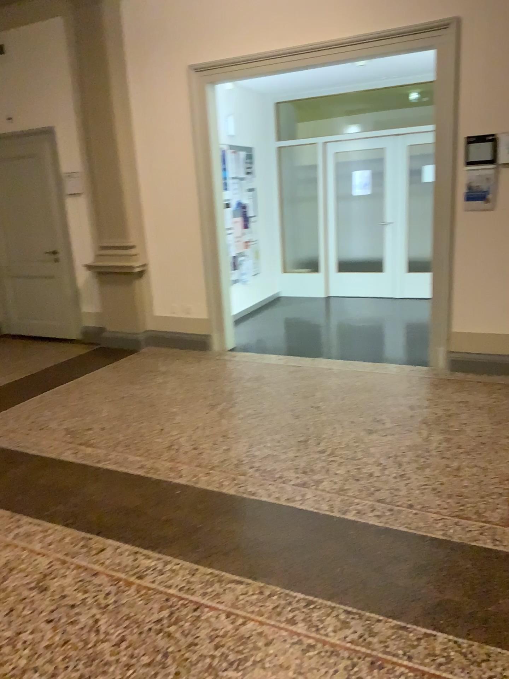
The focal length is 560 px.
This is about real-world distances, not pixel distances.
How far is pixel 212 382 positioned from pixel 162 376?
0.48 metres

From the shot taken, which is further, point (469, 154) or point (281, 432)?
point (469, 154)

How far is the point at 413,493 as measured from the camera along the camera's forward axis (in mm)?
2787

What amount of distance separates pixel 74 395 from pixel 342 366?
223 centimetres

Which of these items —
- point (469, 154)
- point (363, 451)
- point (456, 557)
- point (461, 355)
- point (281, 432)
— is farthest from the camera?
point (461, 355)

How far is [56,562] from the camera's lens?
2422 millimetres

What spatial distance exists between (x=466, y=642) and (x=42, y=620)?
1.50 metres

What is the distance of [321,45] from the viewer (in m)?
4.28

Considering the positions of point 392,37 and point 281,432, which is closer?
point 281,432

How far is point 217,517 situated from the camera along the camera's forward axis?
2.69 metres

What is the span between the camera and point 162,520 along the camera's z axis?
2684mm

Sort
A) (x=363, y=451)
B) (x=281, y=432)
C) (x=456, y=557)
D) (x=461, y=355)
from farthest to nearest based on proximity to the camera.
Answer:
(x=461, y=355) → (x=281, y=432) → (x=363, y=451) → (x=456, y=557)

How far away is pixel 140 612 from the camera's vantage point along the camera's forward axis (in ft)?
6.89

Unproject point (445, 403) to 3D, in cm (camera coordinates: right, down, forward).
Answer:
(133, 49, 390)

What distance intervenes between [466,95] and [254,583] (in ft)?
11.8

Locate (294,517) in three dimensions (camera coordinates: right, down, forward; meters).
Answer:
(0.19, 0.87, 2.65)

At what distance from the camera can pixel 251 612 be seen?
2.06 meters

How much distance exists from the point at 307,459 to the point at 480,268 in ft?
7.22

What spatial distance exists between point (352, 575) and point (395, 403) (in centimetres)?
190

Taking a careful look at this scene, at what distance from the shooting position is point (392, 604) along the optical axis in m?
2.06

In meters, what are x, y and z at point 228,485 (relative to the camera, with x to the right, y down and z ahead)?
(-0.13, 0.81, 2.98)

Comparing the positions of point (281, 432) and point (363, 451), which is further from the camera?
point (281, 432)

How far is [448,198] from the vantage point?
4.32 meters
